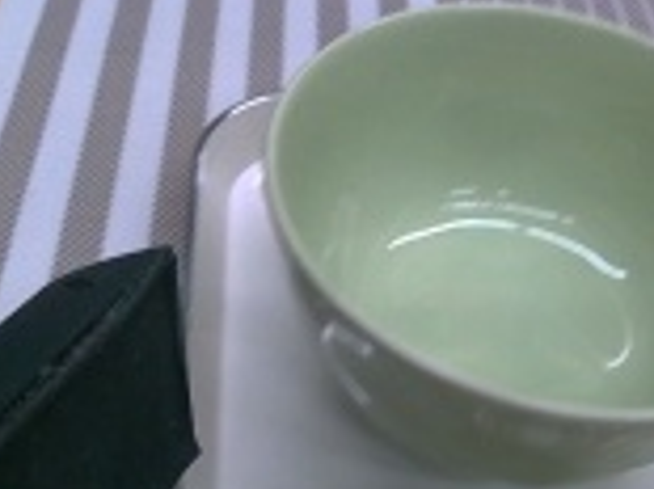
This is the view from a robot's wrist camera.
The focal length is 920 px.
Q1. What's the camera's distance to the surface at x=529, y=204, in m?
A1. approx. 0.248 metres

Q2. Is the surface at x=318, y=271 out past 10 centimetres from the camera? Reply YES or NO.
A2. YES

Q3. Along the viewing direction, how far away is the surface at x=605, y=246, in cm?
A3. approx. 24.1 centimetres

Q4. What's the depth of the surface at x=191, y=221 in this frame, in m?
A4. approx. 0.236 metres

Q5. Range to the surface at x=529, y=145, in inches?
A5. approx. 9.5 inches

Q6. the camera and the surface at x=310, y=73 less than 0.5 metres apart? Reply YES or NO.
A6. YES

